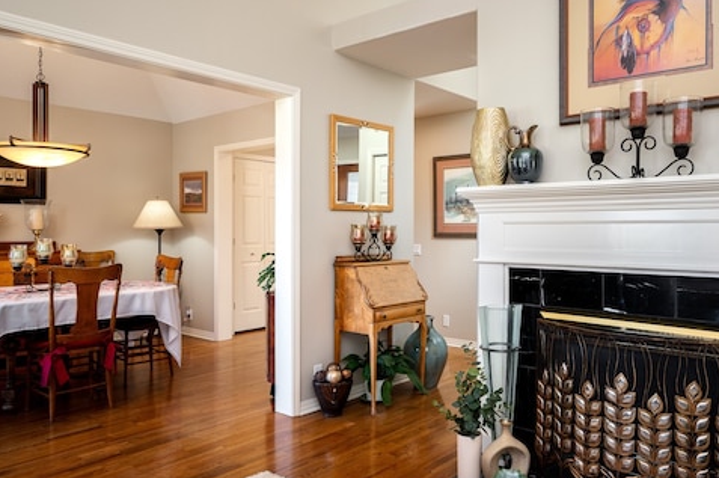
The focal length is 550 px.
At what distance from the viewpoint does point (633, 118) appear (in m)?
2.26

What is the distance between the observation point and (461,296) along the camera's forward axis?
5.96 m

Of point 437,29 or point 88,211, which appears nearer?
point 437,29

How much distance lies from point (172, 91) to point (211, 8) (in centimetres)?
329

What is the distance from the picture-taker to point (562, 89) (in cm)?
263

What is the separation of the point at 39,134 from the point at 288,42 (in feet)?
6.57

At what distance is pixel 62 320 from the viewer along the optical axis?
160 inches

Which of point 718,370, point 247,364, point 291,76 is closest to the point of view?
point 718,370

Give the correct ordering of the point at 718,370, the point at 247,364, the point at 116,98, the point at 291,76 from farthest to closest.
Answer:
the point at 116,98 → the point at 247,364 → the point at 291,76 → the point at 718,370

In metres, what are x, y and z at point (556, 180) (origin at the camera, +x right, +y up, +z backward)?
(0.98, 0.29, -2.67)

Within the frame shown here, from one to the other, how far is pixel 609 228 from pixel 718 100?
686 millimetres

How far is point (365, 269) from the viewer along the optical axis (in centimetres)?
400

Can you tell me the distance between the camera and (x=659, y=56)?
2348 millimetres

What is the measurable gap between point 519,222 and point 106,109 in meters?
5.19

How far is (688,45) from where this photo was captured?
2.27 metres

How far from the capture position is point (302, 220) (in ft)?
12.7

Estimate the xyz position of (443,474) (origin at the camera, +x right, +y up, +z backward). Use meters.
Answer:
(0.44, -1.21, -2.83)

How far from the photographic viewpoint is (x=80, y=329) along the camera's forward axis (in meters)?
3.93

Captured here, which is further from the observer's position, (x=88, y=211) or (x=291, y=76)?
(x=88, y=211)

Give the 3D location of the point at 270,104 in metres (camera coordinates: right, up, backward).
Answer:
(-0.88, 1.35, -5.64)

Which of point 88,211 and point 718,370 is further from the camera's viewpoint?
point 88,211

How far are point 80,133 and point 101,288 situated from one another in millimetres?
2436

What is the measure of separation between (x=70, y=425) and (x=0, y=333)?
74 centimetres
